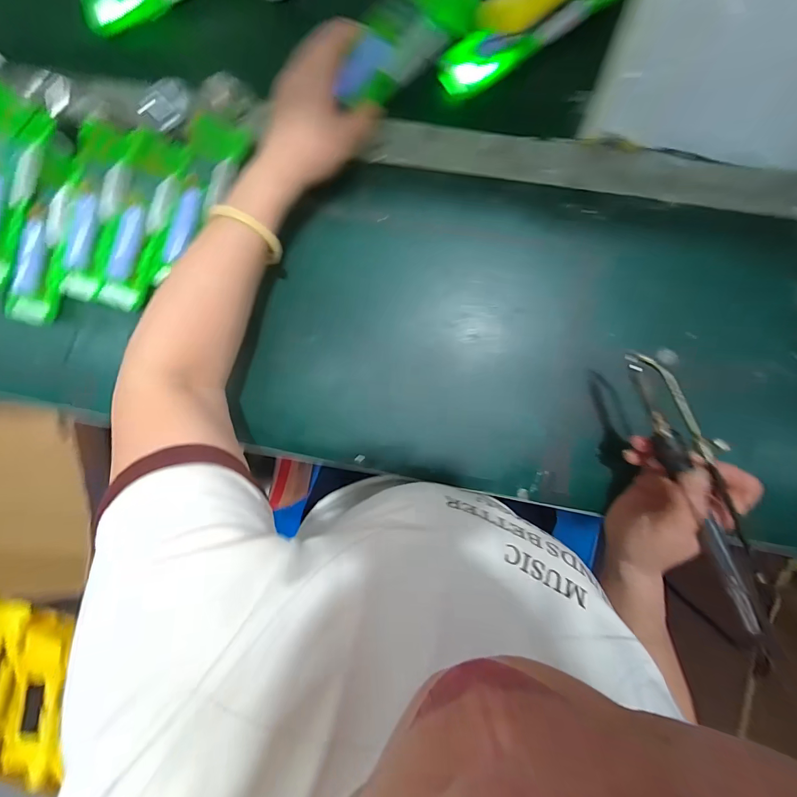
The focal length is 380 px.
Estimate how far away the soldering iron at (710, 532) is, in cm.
28.2
